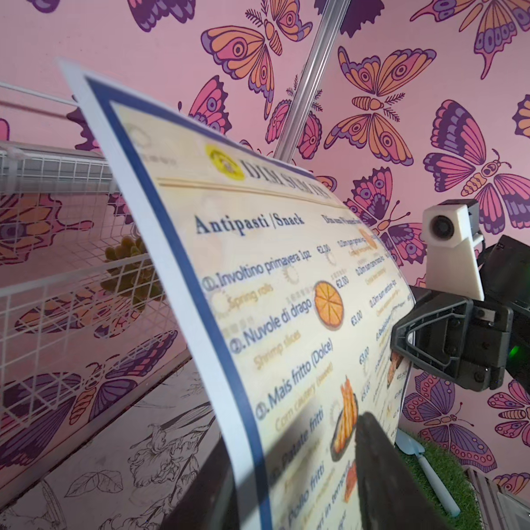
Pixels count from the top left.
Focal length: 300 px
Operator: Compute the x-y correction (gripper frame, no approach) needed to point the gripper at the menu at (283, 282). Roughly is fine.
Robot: Left by 1 centimeter, up by 3 centimeters
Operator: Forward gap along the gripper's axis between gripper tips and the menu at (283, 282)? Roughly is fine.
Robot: 3 centimeters
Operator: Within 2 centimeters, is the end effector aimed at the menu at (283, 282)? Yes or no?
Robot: No
